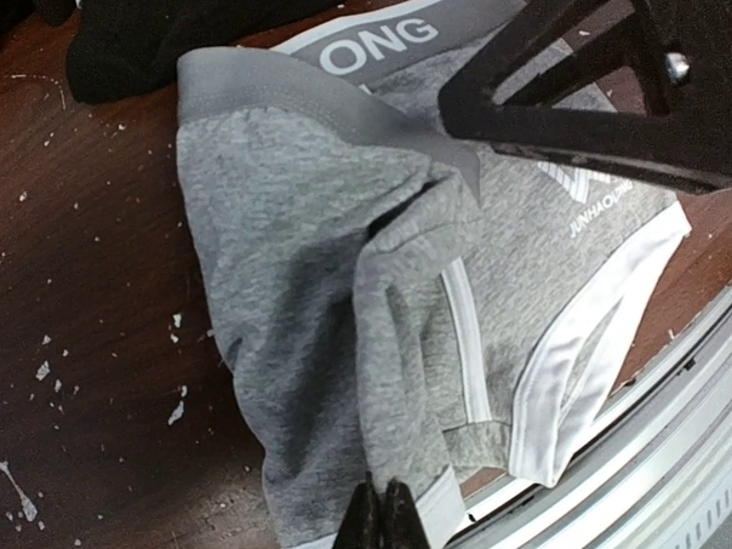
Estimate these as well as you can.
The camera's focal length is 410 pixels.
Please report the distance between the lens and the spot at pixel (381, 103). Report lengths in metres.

Its depth is about 0.154 m.

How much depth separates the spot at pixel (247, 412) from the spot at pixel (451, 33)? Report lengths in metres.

Something like 0.044 m.

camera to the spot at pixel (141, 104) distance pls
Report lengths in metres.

0.155 m.

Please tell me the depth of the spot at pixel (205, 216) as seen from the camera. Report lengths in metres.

0.132 m.

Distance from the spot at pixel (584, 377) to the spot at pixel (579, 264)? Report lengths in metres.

My estimate is 0.053 m.

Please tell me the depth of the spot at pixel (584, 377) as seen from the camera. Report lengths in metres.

The camera is 0.168 m from the spot at pixel (584, 377).

